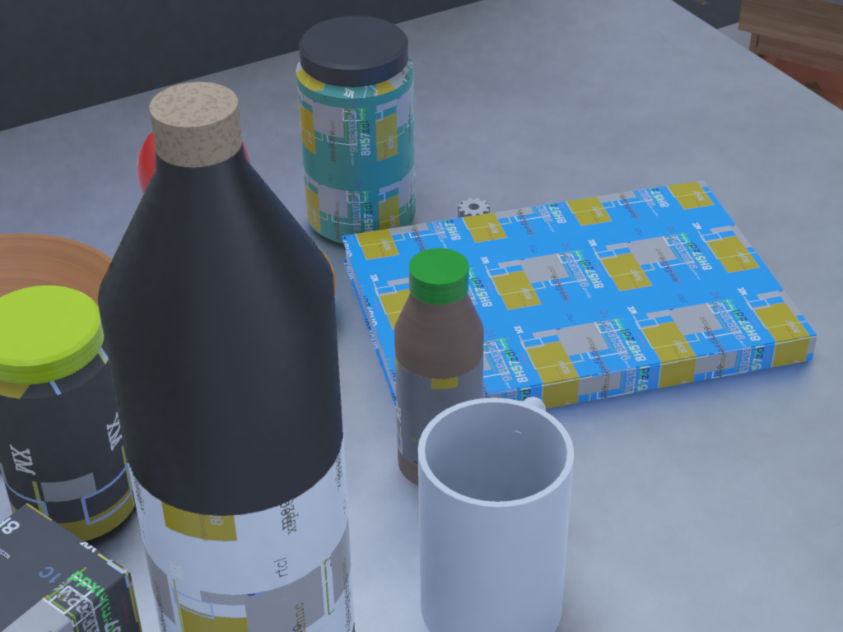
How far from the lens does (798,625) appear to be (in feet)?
2.318

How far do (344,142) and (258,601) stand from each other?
38.3 cm

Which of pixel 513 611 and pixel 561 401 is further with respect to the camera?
pixel 561 401

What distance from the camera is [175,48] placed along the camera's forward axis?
1.243 meters

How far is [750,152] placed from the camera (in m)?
1.040

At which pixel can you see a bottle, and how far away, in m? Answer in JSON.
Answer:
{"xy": [435, 349], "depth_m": 0.721}

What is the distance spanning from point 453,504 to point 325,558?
2.61 inches

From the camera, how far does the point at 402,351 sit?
732mm

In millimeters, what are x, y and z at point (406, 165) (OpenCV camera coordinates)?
(-10, -97, 931)

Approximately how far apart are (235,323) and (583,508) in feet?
1.046

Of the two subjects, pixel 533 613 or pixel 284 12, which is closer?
pixel 533 613

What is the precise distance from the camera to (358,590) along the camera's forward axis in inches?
28.61

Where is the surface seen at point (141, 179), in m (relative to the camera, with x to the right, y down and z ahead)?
(-0.184, -0.089, 0.947)

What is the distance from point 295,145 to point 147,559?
49.9cm

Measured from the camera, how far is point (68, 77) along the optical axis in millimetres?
1208

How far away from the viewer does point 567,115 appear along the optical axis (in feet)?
3.551

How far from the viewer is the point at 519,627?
0.679m

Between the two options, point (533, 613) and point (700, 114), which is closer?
point (533, 613)
